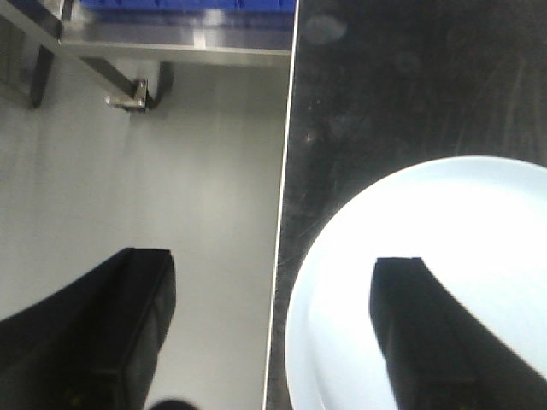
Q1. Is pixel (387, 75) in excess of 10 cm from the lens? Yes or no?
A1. yes

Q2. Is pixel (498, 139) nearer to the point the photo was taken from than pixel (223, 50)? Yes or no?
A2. yes

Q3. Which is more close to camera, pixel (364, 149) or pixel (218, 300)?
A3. Pixel (364, 149) is the nearer one.

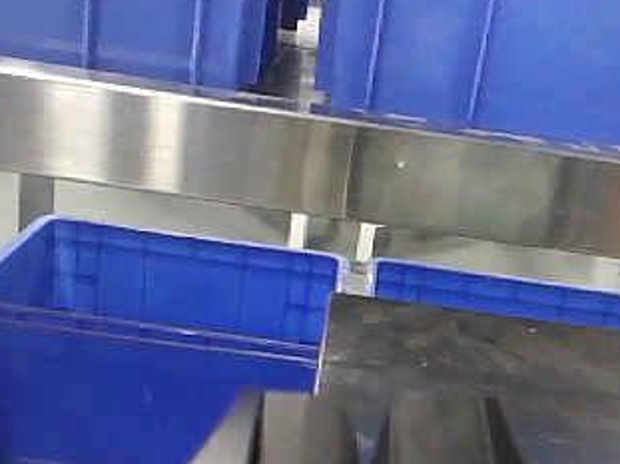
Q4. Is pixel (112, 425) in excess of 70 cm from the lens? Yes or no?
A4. yes

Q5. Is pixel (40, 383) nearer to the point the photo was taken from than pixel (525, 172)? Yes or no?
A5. no

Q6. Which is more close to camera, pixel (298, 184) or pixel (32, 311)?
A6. Pixel (298, 184) is the nearer one.

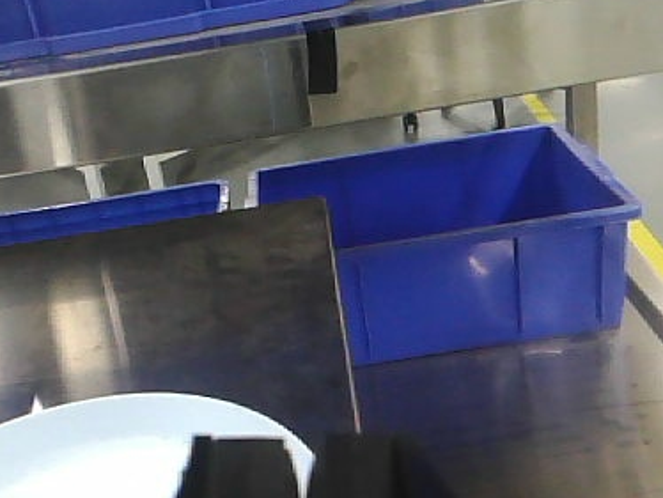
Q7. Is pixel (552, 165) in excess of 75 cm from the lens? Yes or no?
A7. yes

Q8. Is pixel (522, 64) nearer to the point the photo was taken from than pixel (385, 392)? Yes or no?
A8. yes

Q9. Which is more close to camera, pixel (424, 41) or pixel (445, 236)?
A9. Pixel (424, 41) is the nearer one.

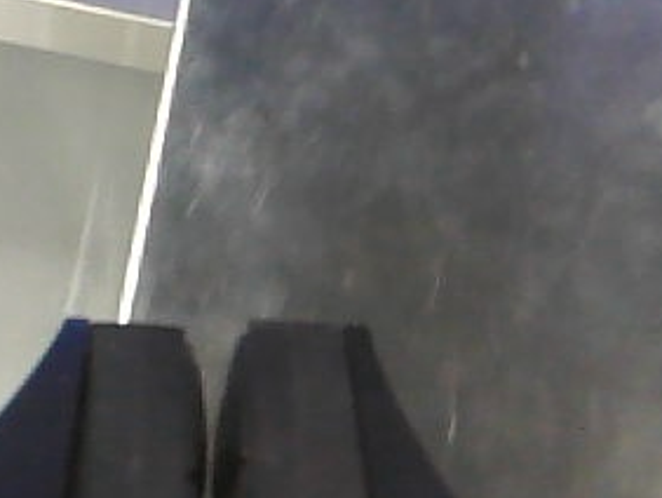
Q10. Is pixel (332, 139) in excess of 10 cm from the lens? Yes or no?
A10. yes

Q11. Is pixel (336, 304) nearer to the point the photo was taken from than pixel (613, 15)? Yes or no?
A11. yes

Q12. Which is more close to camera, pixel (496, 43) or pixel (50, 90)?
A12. Pixel (496, 43) is the nearer one.

